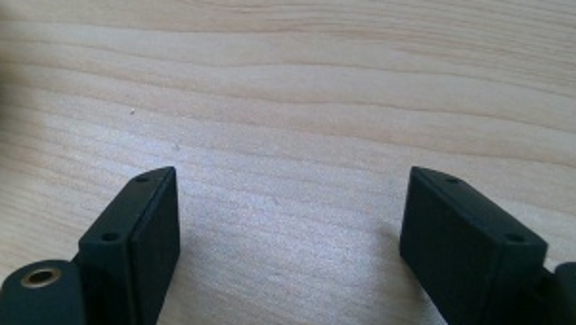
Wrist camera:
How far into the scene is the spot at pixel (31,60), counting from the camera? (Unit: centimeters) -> Around 13.7 cm
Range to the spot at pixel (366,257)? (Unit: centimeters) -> Around 10.9 cm
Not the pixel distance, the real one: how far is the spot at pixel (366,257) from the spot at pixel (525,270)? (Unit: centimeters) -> Around 4.6 cm
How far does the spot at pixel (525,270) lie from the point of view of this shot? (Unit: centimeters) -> Around 6.7 cm
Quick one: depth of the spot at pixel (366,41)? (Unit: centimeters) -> Around 15.1 cm
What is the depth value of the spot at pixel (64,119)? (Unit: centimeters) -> Around 12.5 cm
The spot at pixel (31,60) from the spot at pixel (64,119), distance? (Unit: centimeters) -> Around 3.1 cm
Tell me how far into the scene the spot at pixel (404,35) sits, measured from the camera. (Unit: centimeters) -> Around 15.4 cm
